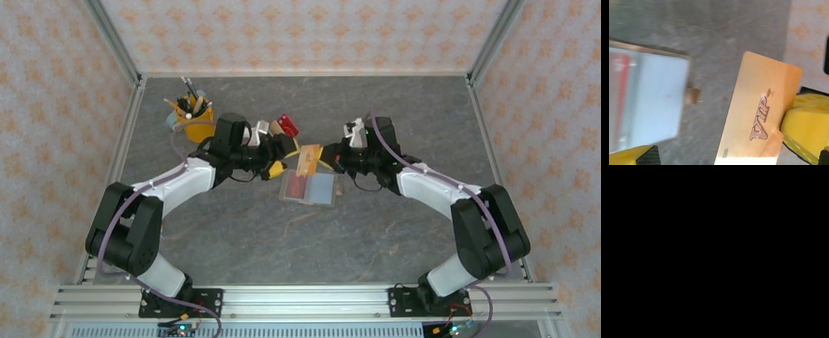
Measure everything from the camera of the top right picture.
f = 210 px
depth margin the holder at column 655, row 94 over the gold VIP card at column 755, row 126: 0.095m.
estimated depth of pixel column 758, row 19: 0.429m.
pixel column 694, row 108/pixel column 647, row 83 closer to camera: Pixel column 647, row 83.
deeper object, pixel column 678, row 117 vs pixel column 648, row 150: Pixel column 678, row 117.
sensor-to-pixel column 778, row 92 distance: 0.127m.
